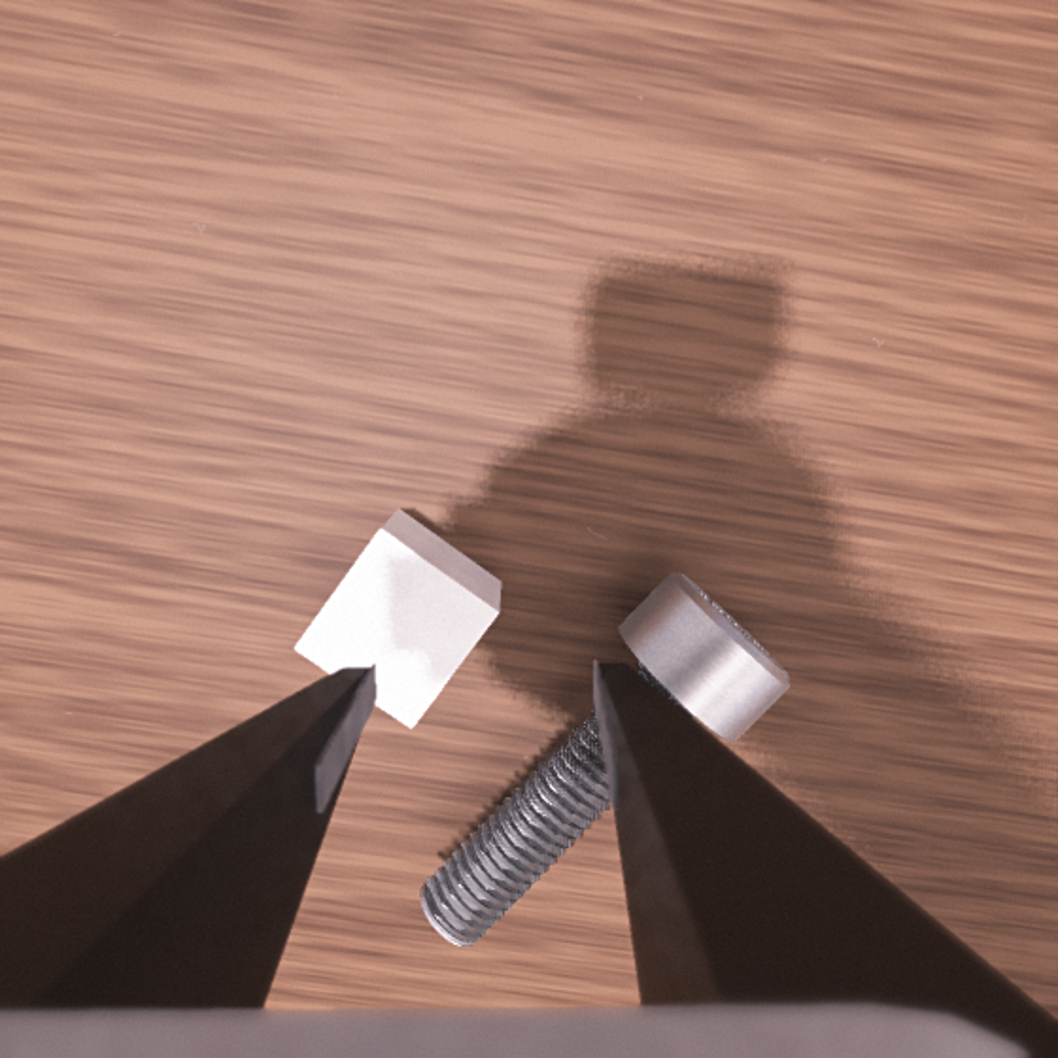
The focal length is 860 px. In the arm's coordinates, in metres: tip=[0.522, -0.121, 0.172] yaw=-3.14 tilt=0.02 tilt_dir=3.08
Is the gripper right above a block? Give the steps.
Block: at (405, 616)
Going straight down, the gripper lands at: (497, 567)
Offset right in the image ≈ -0.020 m
Offset up in the image ≈ -0.004 m
Image right, in the arm's axes = (cos(yaw), sin(yaw)) = (cos(-3.14), sin(-3.14)) = (-1.000, -0.002)
Image up, in the arm's axes = (-sin(yaw), cos(yaw)) = (0.002, -1.000)
Move = offset right × image right + offset up × image up = -0.020 × (-1.000, -0.002) + (-0.004) × (0.002, -1.000) = (0.020, 0.004) m
New position = tip + move = (0.522, -0.121) + (0.020, 0.004) = (0.542, -0.117) m
Distance to move = √(0.020² + 0.004²) = 0.02040 m
Lined up (within 0.02 m)? 0.02040 ≥ 0.02, so no
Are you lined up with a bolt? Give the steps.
Bolt: at (577, 775)
Going straight down, the gripper lands at: (497, 567)
Offset right in the image ≈ 0.019 m
Offset up in the image ≈ -0.044 m
Image right, in the arm's axes = (cos(yaw), sin(yaw)) = (cos(-3.14), sin(-3.14)) = (-1.000, -0.002)
Image up, in the arm's axes = (-sin(yaw), cos(yaw)) = (0.002, -1.000)
Move = offset right × image right + offset up × image up = 0.019 × (-1.000, -0.002) + (-0.044) × (0.002, -1.000) = (-0.019, 0.044) m
New position = tip + move = (0.522, -0.121) + (-0.019, 0.044) = (0.503, -0.077) m
Distance to move = √((-0.019)² + 0.044²) = 0.048 m
Lined up (within 0.02 m)? 0.048 ≥ 0.02, so no
